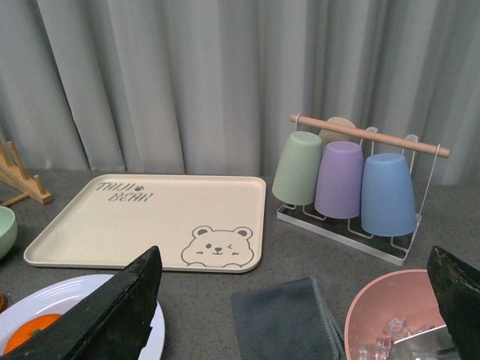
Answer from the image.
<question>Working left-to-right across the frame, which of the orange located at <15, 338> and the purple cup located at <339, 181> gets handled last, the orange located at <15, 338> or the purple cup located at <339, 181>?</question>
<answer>The purple cup.</answer>
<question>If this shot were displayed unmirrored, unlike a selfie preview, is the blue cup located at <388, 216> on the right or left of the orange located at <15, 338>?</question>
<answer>Right.</answer>
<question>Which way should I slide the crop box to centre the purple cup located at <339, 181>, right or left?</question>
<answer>Right.</answer>
